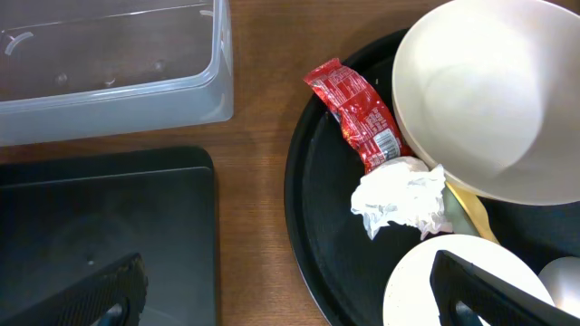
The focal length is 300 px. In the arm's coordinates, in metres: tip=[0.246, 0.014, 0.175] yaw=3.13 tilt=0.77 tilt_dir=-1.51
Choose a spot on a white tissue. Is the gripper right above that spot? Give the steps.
White tissue: at (397, 196)
Going straight down, the gripper lands at: (303, 261)
Error right in the image ≈ 0.079 m
Error up in the image ≈ 0.053 m
Image right, in the arm's axes = (cos(yaw), sin(yaw)) = (cos(3.13), sin(3.13)) = (-1.000, 0.012)
Image up, in the arm's axes = (-sin(yaw), cos(yaw)) = (-0.012, -1.000)
Move = error right × image right + error up × image up = 0.079 × (-1.000, 0.012) + 0.053 × (-0.012, -1.000) = (-0.080, -0.052) m
New position = tip + move = (0.246, 0.014) + (-0.080, -0.052) = (0.166, -0.038) m
Distance to move = √((-0.080)² + (-0.052)²) = 0.095 m
Lined up (within 0.02 m)? 0.095 ≥ 0.02, so no
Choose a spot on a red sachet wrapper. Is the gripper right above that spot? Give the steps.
Red sachet wrapper: at (351, 99)
Going straight down, the gripper lands at: (303, 261)
Error right in the image ≈ 0.045 m
Error up in the image ≈ 0.145 m
Image right, in the arm's axes = (cos(yaw), sin(yaw)) = (cos(3.13), sin(3.13)) = (-1.000, 0.012)
Image up, in the arm's axes = (-sin(yaw), cos(yaw)) = (-0.012, -1.000)
Move = error right × image right + error up × image up = 0.045 × (-1.000, 0.012) + 0.145 × (-0.012, -1.000) = (-0.047, -0.144) m
New position = tip + move = (0.246, 0.014) + (-0.047, -0.144) = (0.199, -0.130) m
Distance to move = √((-0.047)² + (-0.144)²) = 0.151 m
Lined up (within 0.02 m)? 0.151 ≥ 0.02, so no
